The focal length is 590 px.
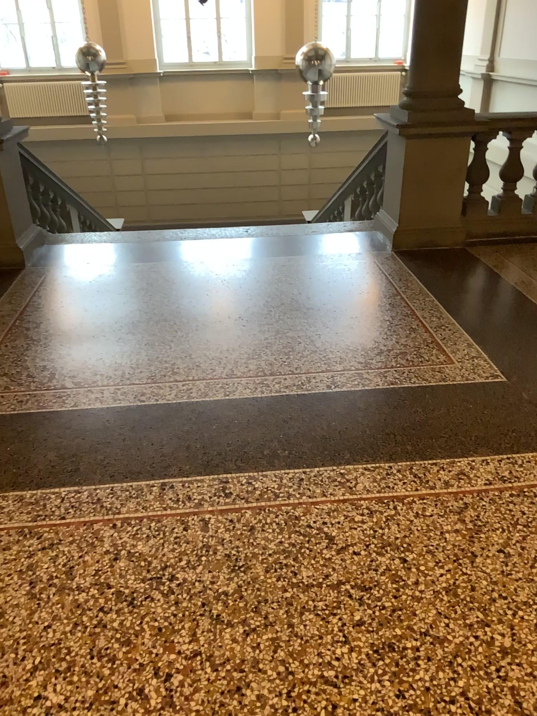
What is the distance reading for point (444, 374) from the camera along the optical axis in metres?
2.88

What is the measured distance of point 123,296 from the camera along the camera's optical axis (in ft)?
12.6

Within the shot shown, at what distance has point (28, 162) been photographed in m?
4.47

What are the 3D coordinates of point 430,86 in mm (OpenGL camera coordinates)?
(1154, 1860, -4199)

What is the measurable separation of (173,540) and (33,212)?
3609 mm

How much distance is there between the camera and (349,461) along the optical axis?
7.58 feet

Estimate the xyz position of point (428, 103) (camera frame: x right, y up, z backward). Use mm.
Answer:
(1137, 1747, -4211)

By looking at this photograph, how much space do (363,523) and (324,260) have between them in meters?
2.75

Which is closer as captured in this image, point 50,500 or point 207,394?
point 50,500

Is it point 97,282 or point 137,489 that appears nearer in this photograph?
point 137,489

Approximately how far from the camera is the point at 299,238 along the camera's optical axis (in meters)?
5.00

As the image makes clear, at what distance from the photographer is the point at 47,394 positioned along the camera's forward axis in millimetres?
2799

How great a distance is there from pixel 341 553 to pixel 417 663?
0.41 meters

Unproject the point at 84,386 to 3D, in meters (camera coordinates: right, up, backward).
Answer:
(-0.88, -0.17, -2.86)

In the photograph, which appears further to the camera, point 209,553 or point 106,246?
point 106,246

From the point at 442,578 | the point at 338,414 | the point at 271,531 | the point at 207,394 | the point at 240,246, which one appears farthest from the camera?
the point at 240,246

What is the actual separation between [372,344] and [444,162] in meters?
1.90

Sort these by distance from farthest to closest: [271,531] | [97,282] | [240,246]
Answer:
[240,246] > [97,282] > [271,531]

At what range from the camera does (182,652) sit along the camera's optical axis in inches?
62.9

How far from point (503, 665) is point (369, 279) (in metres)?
2.83

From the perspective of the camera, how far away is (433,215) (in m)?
4.53

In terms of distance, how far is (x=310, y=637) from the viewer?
5.34ft

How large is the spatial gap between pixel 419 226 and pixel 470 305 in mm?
1141
